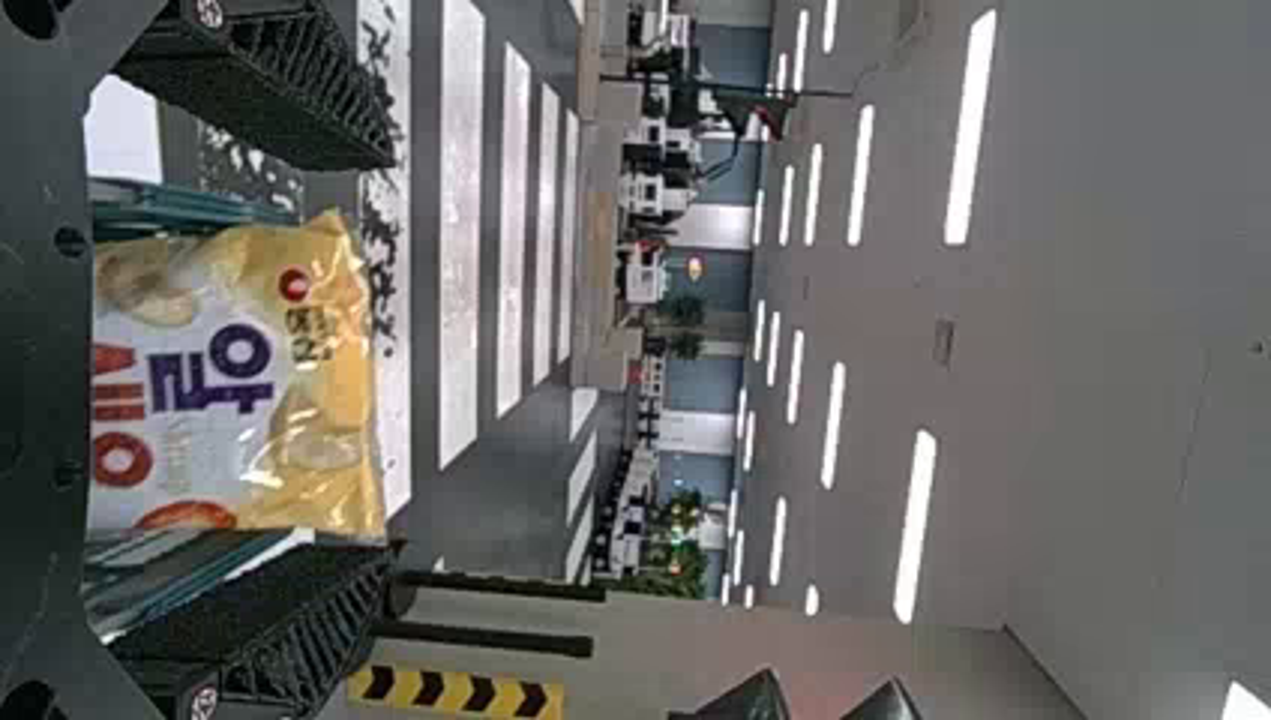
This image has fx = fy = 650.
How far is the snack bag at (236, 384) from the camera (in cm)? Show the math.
Physical size ~ 15.7 cm
Edge pixels: (236, 229), (236, 526)
Apparent size = 526 - 229 = 297 px
Depth = focal length * physical size / apparent size = 650 * 15.7 / 297 = 34.4 cm
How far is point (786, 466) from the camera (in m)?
8.44
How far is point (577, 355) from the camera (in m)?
6.71
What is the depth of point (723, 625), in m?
2.86
